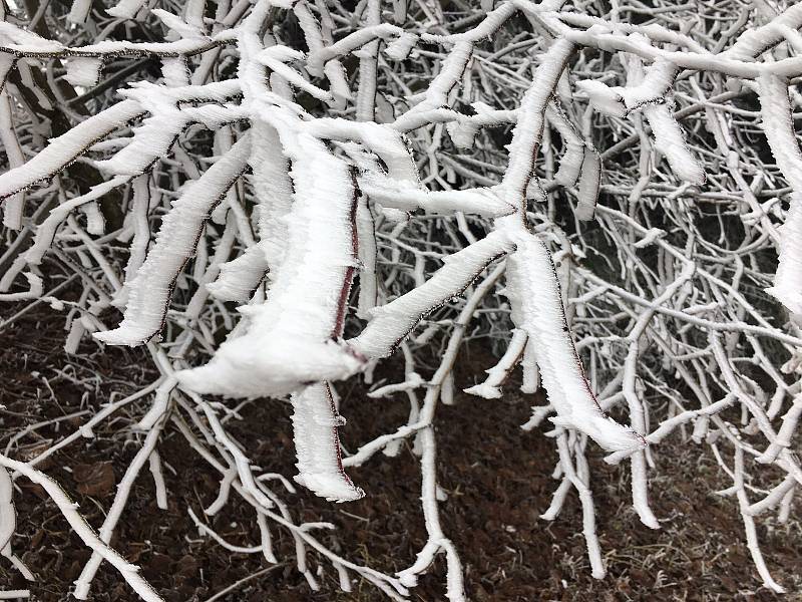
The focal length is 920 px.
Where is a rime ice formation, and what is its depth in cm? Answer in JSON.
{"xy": [558, 346], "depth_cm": 52.2}
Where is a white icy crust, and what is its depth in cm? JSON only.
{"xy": [297, 283], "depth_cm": 43.1}
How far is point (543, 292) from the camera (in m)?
0.531
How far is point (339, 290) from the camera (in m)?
0.434
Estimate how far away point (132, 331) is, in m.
0.538
